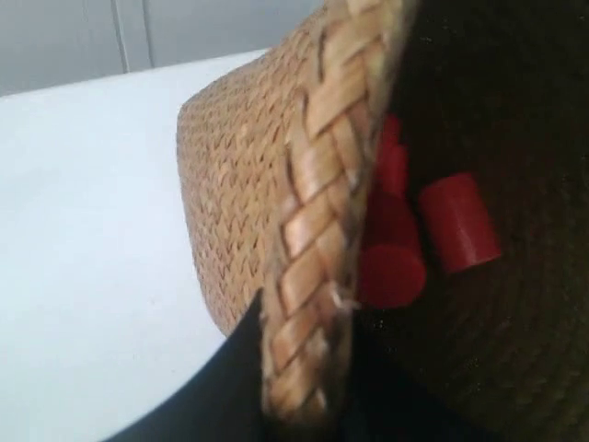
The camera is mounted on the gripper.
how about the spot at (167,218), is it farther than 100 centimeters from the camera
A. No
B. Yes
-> A
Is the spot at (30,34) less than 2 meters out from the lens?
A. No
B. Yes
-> B
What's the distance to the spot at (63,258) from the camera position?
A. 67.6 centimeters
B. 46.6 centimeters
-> B
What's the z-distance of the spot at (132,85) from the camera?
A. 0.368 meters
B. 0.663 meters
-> B
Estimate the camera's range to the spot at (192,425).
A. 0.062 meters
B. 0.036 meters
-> A
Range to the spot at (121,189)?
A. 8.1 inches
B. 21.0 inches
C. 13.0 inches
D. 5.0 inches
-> B
